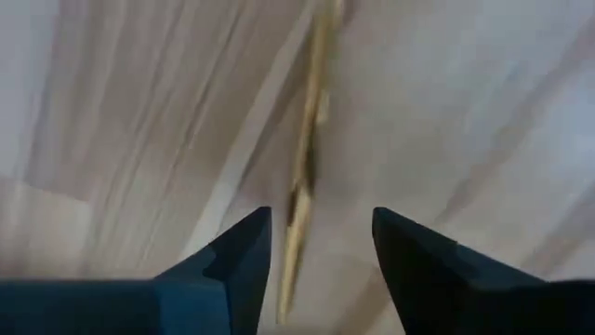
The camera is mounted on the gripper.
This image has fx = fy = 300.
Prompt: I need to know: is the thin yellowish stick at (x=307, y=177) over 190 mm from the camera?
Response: No

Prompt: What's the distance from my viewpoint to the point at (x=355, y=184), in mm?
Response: 107

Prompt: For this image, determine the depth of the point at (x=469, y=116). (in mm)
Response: 99

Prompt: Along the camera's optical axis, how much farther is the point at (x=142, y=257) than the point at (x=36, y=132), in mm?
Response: 23

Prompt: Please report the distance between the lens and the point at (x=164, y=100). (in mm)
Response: 90

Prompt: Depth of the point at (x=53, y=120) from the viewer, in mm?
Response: 91

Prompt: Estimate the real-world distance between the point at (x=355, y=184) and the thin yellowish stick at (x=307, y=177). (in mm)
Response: 18

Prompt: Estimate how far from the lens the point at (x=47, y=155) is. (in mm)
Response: 95

